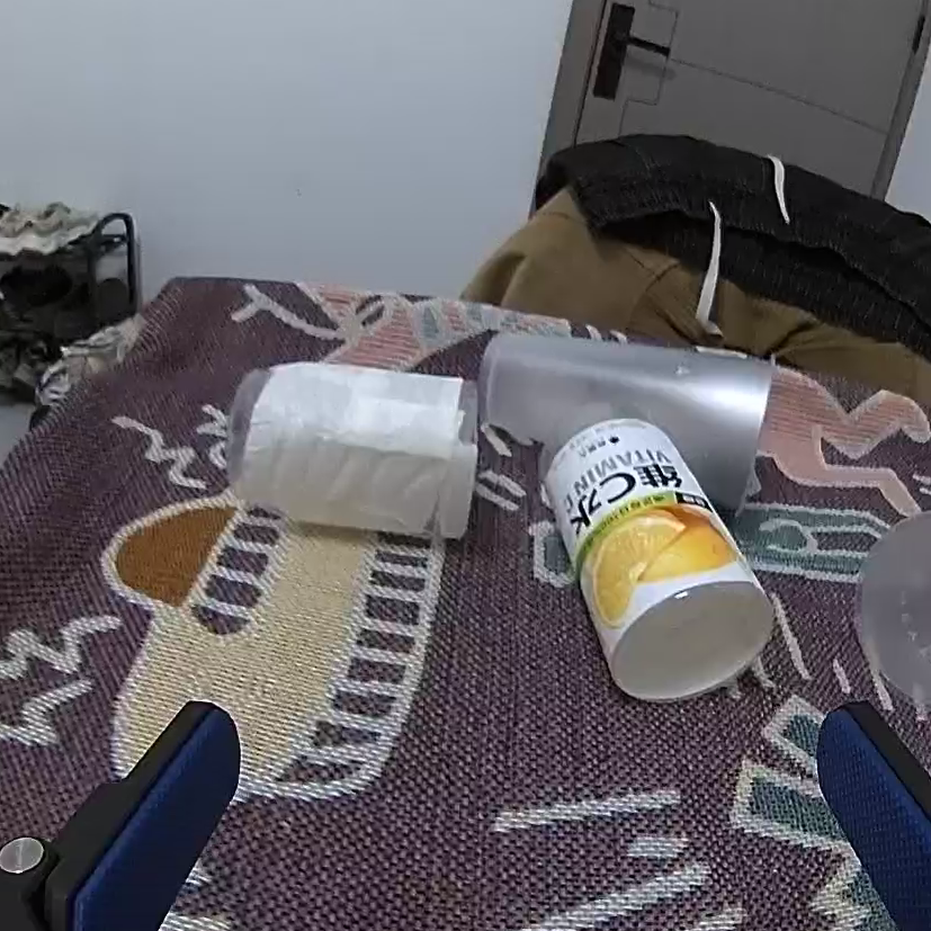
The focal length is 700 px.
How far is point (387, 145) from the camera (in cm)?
144.8
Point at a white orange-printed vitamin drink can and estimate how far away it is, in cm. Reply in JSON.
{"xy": [677, 602], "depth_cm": 22.2}
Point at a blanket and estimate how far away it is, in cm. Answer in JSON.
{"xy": [502, 918], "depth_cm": 17.5}
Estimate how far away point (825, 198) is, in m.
0.629
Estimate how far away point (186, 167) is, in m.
1.425
